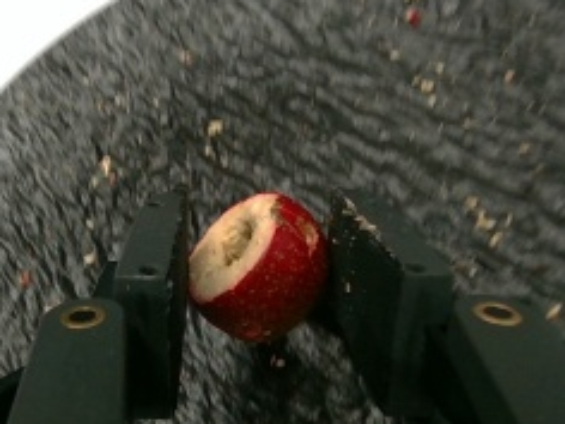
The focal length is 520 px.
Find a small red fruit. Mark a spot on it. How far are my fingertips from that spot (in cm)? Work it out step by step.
Where the fingertips would meet: pixel (262, 236), depth ≈ 11.2 cm
Small red fruit: pixel (262, 269), depth ≈ 8.8 cm
Forward = object depth − fingertip depth = 8.8 − 11.2 = -2.4 cm
Right of the fingertips ≈ -0.2 cm
Down from the fingertips ≈ 0.4 cm
Distance = √(forward² + right² + down²) = √((-2.4)² + (-0.2)² + 0.4²) = 2.4 cm
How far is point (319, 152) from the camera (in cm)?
14.0
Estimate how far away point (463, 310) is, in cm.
6.8
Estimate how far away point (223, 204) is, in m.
0.144
